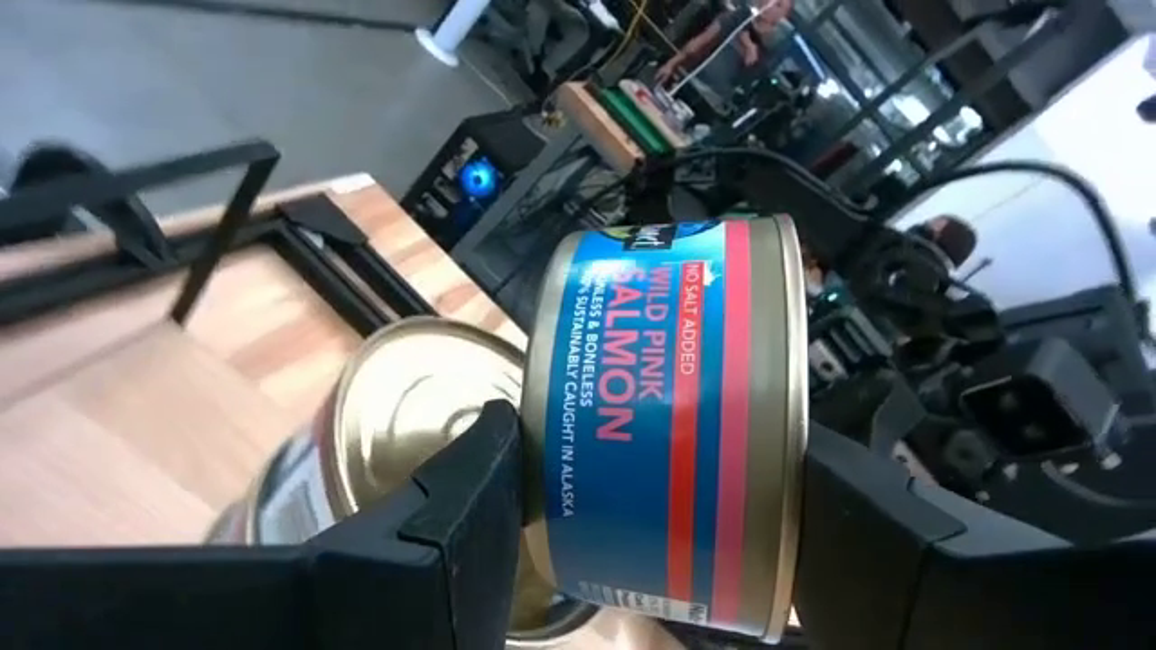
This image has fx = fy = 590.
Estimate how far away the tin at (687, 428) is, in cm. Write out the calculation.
Physical size ≈ 4.4 cm
Endpoints: (524, 428), (808, 428)
Size in pixels = 808 − 524 = 284 px
Distance from the camera = focal length × physical size ÷ size in pixels = 590 × 4.4 ÷ 284 = 9.1 cm
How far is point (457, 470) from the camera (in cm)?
7.7
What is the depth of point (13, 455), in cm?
24.3
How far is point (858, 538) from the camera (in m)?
0.069
